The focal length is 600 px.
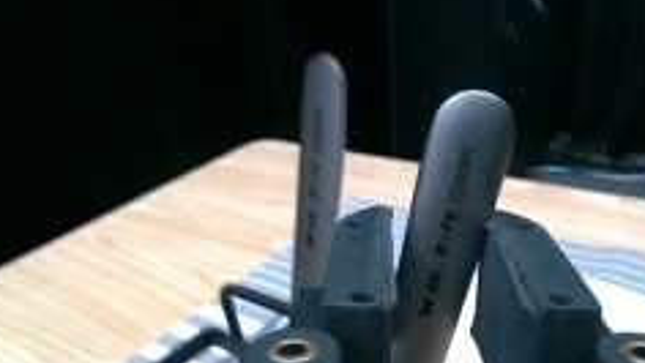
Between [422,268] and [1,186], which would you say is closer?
[422,268]

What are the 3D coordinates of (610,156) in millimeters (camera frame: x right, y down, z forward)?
(994, -86, 1961)

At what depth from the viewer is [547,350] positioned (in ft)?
0.225

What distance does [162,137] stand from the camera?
56.88 inches

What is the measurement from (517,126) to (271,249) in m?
1.430

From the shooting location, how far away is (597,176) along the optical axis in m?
1.855

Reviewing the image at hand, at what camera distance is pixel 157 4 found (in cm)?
138.0

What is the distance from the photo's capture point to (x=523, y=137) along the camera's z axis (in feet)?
5.857

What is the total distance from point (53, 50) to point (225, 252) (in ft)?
3.022

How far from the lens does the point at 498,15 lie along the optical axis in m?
1.433

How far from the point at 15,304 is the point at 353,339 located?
43.9 cm

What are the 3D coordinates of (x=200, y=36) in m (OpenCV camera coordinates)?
(-0.284, -0.343, 1.476)

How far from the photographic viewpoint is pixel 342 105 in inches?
4.60

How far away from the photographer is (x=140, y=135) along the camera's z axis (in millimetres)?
1397

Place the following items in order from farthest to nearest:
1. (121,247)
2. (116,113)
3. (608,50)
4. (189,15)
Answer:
(608,50), (189,15), (116,113), (121,247)

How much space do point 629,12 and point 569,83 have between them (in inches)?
11.63

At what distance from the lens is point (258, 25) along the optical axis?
150.9 cm

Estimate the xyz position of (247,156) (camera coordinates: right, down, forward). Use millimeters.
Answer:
(-78, -25, 655)

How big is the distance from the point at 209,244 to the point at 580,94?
6.041 ft

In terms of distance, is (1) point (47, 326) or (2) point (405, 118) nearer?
(1) point (47, 326)

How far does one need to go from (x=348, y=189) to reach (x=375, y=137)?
985 millimetres

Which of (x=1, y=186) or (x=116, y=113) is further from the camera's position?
(x=116, y=113)

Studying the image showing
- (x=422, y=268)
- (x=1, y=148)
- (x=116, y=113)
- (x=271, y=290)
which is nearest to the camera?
(x=422, y=268)
